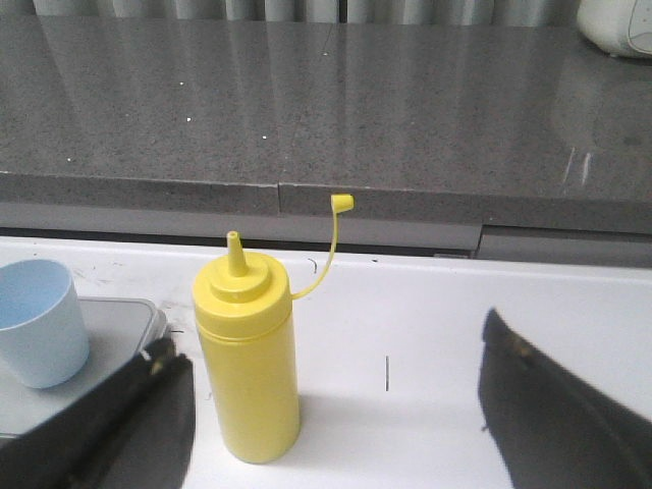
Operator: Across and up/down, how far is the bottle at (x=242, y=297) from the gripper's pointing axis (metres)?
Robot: It's 0.051 metres to the left and 0.068 metres down.
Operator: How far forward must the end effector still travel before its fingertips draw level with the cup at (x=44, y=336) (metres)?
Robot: Still 0.207 metres.
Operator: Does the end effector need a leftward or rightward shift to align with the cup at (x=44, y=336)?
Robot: Easy: left.
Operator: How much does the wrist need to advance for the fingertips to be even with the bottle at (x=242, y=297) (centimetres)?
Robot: 16.4 centimetres more.
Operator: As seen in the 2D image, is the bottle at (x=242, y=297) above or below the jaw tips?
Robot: In the 2D image, the bottle at (x=242, y=297) is above the jaw tips.
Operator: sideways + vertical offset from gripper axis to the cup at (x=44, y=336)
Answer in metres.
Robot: The alignment correction needed for the cup at (x=44, y=336) in the gripper frame is 0.199 metres to the left and 0.121 metres down.
